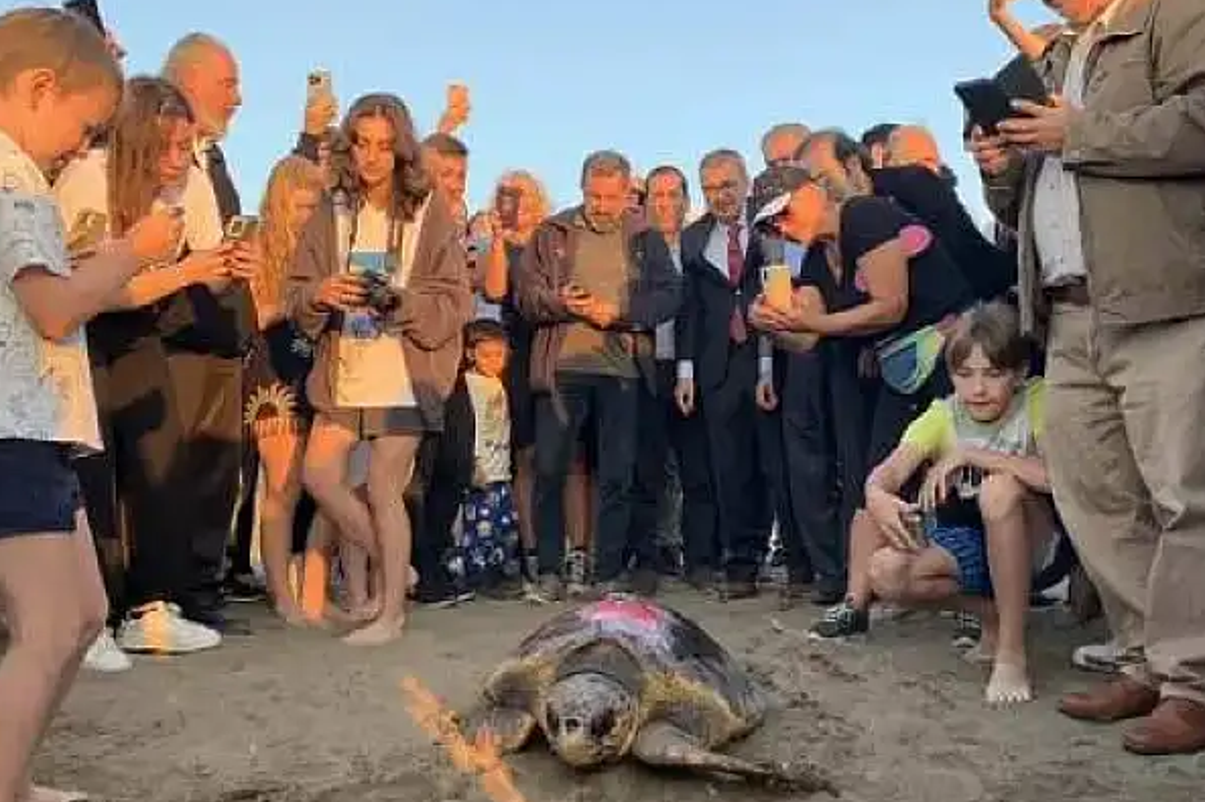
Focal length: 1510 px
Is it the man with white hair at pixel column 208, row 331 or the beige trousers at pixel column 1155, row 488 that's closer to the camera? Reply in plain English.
The beige trousers is closer.
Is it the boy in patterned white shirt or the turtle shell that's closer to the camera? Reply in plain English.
The boy in patterned white shirt is closer.
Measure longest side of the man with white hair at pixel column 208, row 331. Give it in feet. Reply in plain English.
My estimate is 5 ft.
